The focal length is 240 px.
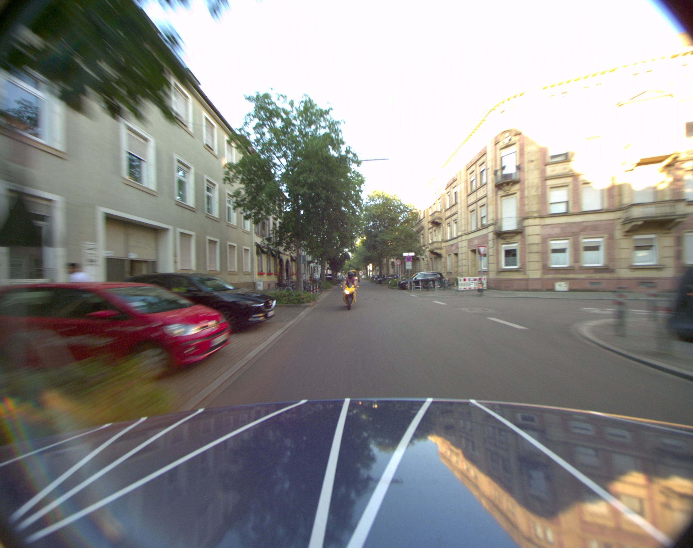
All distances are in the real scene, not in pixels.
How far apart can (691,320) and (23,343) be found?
11544 millimetres

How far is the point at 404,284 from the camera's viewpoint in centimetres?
2365

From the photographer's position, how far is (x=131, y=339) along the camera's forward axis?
3533mm

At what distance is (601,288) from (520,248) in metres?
5.06

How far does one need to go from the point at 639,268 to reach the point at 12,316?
25.0 metres

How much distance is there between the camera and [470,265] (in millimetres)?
22709

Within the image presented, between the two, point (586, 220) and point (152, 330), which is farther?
point (586, 220)

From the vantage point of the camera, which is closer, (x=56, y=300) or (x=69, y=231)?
(x=56, y=300)

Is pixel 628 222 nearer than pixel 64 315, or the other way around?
pixel 64 315

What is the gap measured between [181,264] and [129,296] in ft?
31.9

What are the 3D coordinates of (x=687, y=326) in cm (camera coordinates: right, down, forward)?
(682, 100, 489)

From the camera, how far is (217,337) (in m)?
4.50

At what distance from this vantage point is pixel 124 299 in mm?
4113

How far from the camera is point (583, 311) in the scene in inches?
380

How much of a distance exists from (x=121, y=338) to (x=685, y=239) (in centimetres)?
2539

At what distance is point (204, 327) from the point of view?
4.37 meters

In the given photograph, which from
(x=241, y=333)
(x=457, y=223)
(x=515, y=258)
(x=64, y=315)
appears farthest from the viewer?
(x=457, y=223)

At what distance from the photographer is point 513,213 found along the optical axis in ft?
57.5

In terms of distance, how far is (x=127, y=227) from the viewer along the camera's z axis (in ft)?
33.1

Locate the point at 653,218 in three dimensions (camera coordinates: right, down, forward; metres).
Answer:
(17.24, -3.29, 13.71)

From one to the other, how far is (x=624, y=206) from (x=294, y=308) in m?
20.5

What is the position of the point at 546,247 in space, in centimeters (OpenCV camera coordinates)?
(1349, -195, 1654)

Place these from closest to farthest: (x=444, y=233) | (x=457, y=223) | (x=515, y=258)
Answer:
(x=515, y=258)
(x=457, y=223)
(x=444, y=233)
